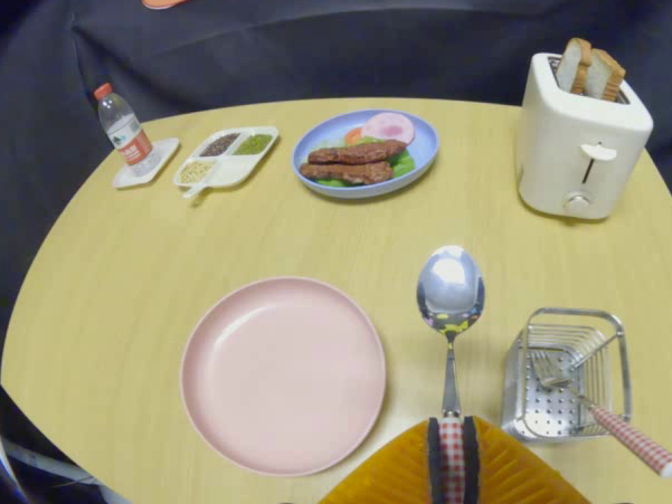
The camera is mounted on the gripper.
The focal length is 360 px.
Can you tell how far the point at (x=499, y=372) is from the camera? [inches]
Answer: around 10.6 in
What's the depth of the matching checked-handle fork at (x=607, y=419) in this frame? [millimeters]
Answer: around 138 mm
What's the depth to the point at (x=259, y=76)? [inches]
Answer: around 28.1 in
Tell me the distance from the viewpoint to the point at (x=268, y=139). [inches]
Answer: around 22.0 in
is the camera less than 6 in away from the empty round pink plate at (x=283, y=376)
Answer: no
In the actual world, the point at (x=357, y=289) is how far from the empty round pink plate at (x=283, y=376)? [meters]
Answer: around 0.124 m
